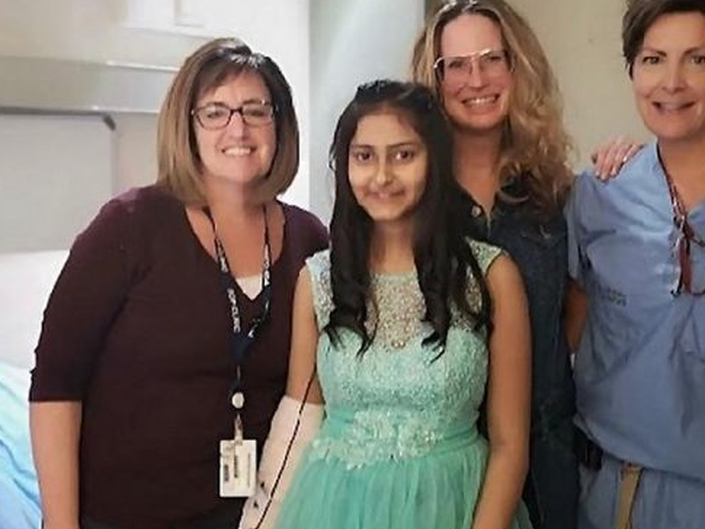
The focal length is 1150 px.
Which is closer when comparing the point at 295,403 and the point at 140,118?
the point at 295,403

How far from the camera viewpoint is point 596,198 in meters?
1.73

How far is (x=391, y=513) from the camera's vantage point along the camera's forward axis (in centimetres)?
155

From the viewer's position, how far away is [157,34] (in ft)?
11.2

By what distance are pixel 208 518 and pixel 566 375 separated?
1.96 feet

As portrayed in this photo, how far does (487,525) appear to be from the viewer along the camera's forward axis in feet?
5.05

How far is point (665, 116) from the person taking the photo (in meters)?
1.59

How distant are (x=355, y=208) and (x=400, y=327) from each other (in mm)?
187

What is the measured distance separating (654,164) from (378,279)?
445 mm

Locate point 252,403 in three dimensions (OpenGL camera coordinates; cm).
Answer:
(-15, -21, -175)

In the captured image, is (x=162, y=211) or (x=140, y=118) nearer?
(x=162, y=211)

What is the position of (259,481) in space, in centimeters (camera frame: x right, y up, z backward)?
(-14, -32, -171)

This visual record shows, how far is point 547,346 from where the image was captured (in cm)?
177

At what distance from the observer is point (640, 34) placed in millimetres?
1621

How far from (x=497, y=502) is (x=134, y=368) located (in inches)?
22.4

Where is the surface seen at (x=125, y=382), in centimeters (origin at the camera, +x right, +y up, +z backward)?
(-34, -18, -171)

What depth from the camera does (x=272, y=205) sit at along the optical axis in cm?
186

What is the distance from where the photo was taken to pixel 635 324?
5.34 feet

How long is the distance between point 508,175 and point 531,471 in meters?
0.47

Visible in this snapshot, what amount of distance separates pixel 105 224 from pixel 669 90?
832 mm
